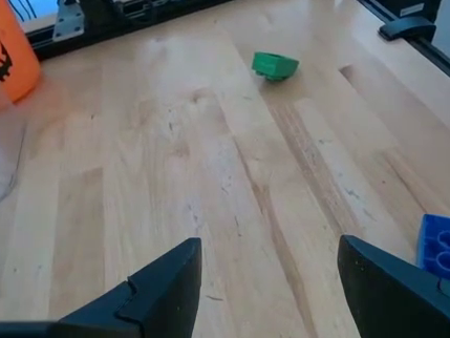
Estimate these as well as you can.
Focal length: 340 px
**In gripper coordinates, how is the blue block at pixel 447,258 offset from the fingertips, in centimetres? Just the number. Positive means left and down and forward.**
[-12.5, 6.1, 9.3]

